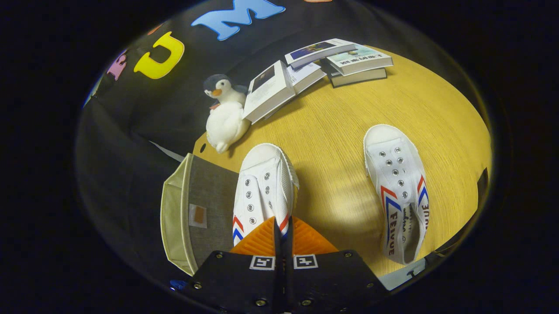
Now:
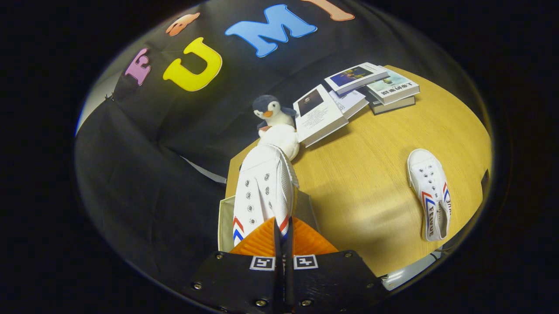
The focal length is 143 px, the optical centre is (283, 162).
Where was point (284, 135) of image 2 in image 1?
[230, 112]
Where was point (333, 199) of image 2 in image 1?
hidden
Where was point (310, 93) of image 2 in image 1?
[267, 70]
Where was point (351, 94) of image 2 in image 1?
[307, 67]
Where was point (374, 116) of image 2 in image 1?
[333, 89]
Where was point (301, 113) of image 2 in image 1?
[253, 89]
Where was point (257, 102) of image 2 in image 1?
[207, 81]
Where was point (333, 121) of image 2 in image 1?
[276, 93]
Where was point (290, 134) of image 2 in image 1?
[236, 110]
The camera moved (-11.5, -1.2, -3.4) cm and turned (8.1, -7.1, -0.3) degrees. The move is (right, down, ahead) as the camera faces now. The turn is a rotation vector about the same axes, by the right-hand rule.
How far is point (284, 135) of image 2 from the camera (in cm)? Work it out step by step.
Same point in image 1: (230, 112)
Lens distortion: too large to triangulate
Depth by eye: about 45.3 cm
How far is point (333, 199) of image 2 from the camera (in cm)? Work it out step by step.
Same point in image 1: hidden, so can't triangulate
Depth by eye: about 34.2 cm
